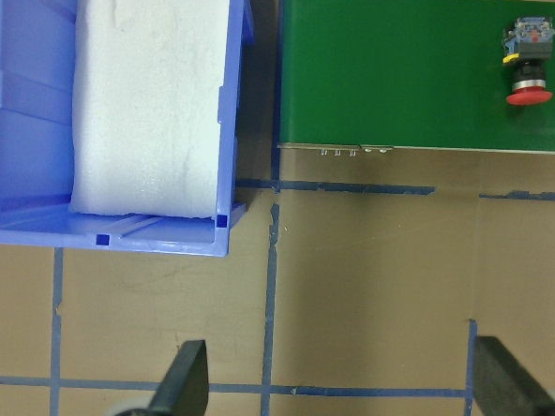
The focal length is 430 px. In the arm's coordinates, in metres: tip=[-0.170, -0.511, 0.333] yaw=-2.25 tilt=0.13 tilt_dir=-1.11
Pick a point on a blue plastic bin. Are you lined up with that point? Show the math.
Blue plastic bin: pixel (38, 1)
Going straight down, the gripper lands at: (300, 244)
Offset right in the picture ~ -0.235 m
Offset up in the picture ~ 0.235 m
Picture right, in the arm's axes = (cos(yaw), sin(yaw)) = (cos(-2.25), sin(-2.25)) = (-0.628, -0.778)
Picture up, in the arm's axes = (-sin(yaw), cos(yaw)) = (0.778, -0.628)
Move = offset right * picture right + offset up * picture up = -0.235 * (-0.628, -0.778) + 0.235 * (0.778, -0.628) = (0.330, 0.035) m
Target = tip + move = (-0.170, -0.511) + (0.330, 0.035) = (0.160, -0.476) m
Distance to move = sqrt(0.330**2 + 0.035**2) = 0.332 m
Lined up (within 0.02 m)? 0.332 >= 0.02, so no
